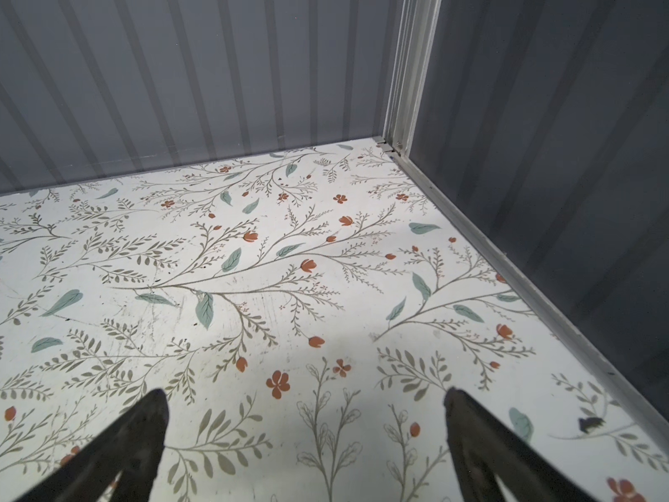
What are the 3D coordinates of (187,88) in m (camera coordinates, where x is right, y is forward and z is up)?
(-0.204, 0.367, 0.210)

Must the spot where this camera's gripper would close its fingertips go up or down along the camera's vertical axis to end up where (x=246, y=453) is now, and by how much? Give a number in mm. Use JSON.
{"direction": "down", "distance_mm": 67}

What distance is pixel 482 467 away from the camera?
0.285 ft

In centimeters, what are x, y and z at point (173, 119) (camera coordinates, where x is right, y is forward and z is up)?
(-23.5, 38.6, 18.0)

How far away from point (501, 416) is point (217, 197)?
33.6cm

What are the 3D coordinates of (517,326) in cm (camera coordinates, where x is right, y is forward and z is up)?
(14.2, 23.8, -5.6)

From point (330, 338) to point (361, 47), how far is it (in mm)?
385

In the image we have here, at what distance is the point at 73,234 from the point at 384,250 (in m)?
0.342

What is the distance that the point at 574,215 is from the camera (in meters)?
0.261

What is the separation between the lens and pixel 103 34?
0.996 ft

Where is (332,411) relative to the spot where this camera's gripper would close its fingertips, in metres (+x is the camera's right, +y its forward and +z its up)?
(0.008, 0.094, -0.050)

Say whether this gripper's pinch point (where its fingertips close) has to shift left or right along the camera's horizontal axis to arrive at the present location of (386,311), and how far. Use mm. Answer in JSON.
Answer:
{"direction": "right", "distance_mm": 52}

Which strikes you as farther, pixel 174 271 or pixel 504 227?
pixel 504 227

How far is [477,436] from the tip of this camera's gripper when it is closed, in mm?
51

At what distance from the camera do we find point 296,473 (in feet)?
0.541

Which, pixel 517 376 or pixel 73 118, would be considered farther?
pixel 73 118

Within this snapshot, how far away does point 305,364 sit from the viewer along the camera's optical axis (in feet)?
0.682

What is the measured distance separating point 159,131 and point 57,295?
25.6cm

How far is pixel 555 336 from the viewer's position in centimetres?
23.3

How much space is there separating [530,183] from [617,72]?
94 mm

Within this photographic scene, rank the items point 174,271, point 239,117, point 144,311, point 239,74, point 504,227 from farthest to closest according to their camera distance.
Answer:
point 239,117 → point 239,74 → point 504,227 → point 174,271 → point 144,311

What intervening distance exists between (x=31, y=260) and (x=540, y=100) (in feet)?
1.687

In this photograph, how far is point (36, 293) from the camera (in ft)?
0.773

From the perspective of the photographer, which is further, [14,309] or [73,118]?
[73,118]

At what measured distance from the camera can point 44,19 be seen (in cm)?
27.9

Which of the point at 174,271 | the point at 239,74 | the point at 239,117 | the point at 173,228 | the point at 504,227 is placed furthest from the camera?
the point at 239,117

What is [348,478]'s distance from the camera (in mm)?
165
